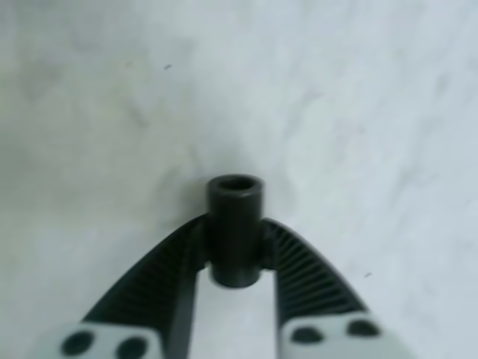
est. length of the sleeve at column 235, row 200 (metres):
0.043
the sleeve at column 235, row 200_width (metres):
0.019
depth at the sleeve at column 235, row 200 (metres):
0.117
